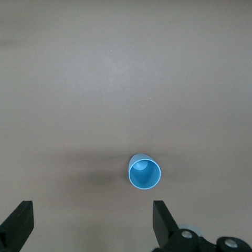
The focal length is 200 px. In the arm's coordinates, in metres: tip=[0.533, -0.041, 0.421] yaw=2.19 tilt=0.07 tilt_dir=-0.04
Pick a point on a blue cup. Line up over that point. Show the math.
Blue cup: at (145, 173)
Going straight down, the gripper lands at: (109, 128)
Gap right in the picture ≈ 0.099 m
Gap up in the picture ≈ -0.127 m
Picture right, in the arm's axes = (cos(yaw), sin(yaw)) = (cos(2.19), sin(2.19)) = (-0.580, 0.814)
Picture up, in the arm's axes = (-sin(yaw), cos(yaw)) = (-0.814, -0.580)
Move = gap right × picture right + gap up × picture up = 0.099 × (-0.580, 0.814) + (-0.127) × (-0.814, -0.580) = (0.046, 0.154) m
Target = tip + move = (0.533, -0.041) + (0.046, 0.154) = (0.579, 0.113) m
Distance to move = √(0.046² + 0.154²) = 0.161 m
Lined up already (within 0.02 m)? 0.161 ≥ 0.02, so no
